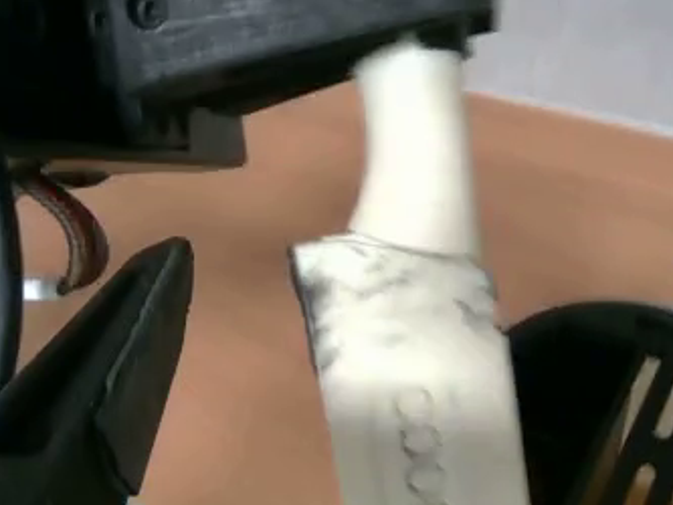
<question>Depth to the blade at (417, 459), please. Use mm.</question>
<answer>around 118 millimetres</answer>
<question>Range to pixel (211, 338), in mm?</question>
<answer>around 650 millimetres</answer>
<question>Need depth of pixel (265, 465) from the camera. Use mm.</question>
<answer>around 528 millimetres</answer>
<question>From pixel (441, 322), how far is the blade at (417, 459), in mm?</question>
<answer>around 25 millimetres</answer>
